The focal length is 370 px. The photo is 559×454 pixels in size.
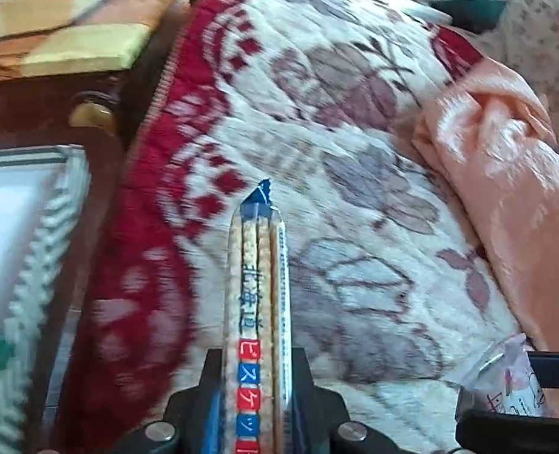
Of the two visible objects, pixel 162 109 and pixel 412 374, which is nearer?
pixel 412 374

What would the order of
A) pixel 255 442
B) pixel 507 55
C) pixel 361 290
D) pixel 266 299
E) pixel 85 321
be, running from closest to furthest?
1. pixel 255 442
2. pixel 266 299
3. pixel 85 321
4. pixel 361 290
5. pixel 507 55

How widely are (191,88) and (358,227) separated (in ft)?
0.89

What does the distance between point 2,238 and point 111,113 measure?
360 mm

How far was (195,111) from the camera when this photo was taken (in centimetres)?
40.3

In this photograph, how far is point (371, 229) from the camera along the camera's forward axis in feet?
1.01

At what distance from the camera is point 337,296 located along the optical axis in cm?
25.2

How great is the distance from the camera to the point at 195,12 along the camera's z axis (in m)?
0.47

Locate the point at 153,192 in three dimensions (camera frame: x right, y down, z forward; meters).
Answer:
(-0.105, -0.030, 0.299)

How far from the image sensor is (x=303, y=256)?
0.884ft

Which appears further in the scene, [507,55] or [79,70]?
[507,55]

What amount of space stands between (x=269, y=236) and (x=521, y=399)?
0.426 feet

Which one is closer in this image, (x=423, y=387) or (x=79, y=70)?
(x=423, y=387)

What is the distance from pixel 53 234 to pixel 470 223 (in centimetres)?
39.1

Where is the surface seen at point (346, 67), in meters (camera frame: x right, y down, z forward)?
(0.090, -0.212, 0.456)

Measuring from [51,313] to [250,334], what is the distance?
154 millimetres

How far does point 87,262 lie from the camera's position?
22.5 centimetres

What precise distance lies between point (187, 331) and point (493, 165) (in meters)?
0.36

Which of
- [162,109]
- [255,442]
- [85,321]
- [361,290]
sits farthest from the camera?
[162,109]

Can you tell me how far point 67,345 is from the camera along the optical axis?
18.4 centimetres

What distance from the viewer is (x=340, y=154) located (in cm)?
37.9

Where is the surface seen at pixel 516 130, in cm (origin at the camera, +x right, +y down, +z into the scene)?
(30.0, -13.0, 39.4)

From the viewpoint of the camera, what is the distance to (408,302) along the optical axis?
0.26 m
